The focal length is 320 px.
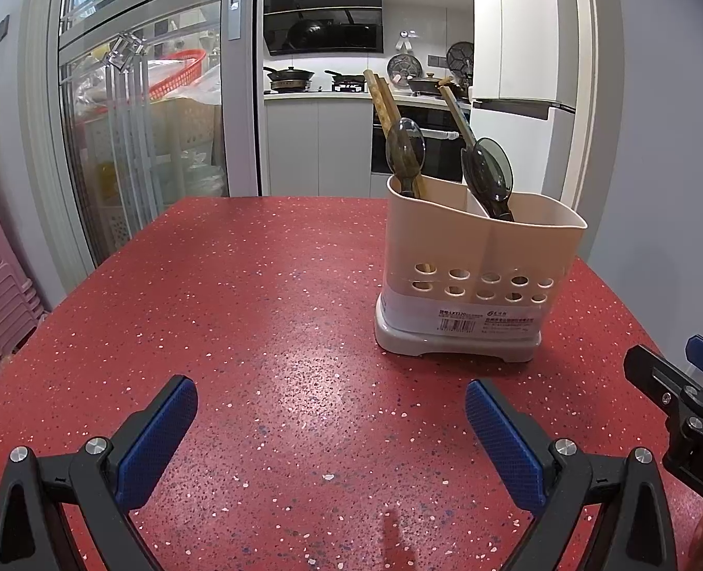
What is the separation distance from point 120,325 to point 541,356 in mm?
427

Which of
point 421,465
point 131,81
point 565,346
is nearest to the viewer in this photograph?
point 421,465

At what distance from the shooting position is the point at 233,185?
626 millimetres

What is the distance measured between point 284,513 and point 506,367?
212mm

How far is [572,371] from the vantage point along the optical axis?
244 mm

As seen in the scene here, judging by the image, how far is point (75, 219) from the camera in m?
0.730

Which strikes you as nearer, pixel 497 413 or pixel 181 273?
pixel 497 413

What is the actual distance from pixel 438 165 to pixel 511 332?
1875 mm

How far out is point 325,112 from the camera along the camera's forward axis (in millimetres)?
1796

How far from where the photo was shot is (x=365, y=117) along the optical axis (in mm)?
1780

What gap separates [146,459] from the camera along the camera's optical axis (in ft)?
0.210

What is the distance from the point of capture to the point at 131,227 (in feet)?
2.400

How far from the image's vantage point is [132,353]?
0.795 feet

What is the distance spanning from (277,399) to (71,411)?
0.607ft

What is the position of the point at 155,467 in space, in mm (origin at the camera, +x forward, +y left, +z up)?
(68, 55, -53)

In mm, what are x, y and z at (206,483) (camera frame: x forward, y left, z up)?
(156, 88, -124)

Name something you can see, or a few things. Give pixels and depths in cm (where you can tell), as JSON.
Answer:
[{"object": "beige two-compartment utensil holder", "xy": [471, 284], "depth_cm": 22.1}, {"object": "glass sliding door", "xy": [140, 127]}, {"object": "red speckled table", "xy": [249, 319], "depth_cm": 29.6}]

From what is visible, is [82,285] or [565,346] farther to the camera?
[82,285]
